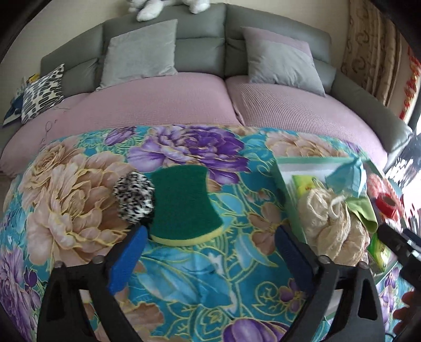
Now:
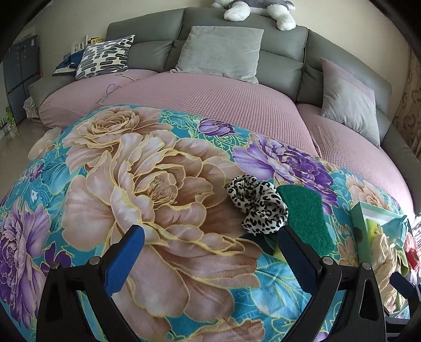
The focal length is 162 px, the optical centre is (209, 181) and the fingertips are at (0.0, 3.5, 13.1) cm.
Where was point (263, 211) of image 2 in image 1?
[132, 201]
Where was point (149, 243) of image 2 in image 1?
[71, 248]
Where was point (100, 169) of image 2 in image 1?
[41, 202]
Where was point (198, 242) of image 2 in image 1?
[96, 239]
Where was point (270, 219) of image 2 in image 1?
[131, 207]
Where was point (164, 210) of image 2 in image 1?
[76, 220]
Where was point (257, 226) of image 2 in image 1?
[125, 217]
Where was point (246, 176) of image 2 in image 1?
[129, 173]
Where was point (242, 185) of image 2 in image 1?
[123, 183]
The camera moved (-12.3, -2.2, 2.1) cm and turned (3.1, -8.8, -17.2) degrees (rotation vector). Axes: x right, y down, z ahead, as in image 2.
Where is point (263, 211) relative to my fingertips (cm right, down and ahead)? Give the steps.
Match in image 1: (132, 201)
Lens distortion: too large to triangulate
Depth by eye ~ 15.4 cm
Right of the camera ~ 5.4 cm
Down from the camera ~ 3.0 cm
From the fingertips = (right, down, depth) - fingertips = (5.4, 3.0, 15.4) - (0.0, 3.5, 13.1) = (5.4, -0.5, 2.3) cm
Is that point where the fingertips would close? no
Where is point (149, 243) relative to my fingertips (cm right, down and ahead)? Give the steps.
Match in image 1: (71, 248)
Lens distortion: too large to triangulate
Depth by eye ~ 15.1 cm
Right of the camera ~ -6.3 cm
Down from the camera ~ 6.5 cm
From the fingertips = (right, down, depth) - fingertips = (-6.3, 6.5, 15.1) - (0.0, 3.5, 13.1) = (-6.3, 3.0, 2.0) cm
Is that point where the fingertips would close? no
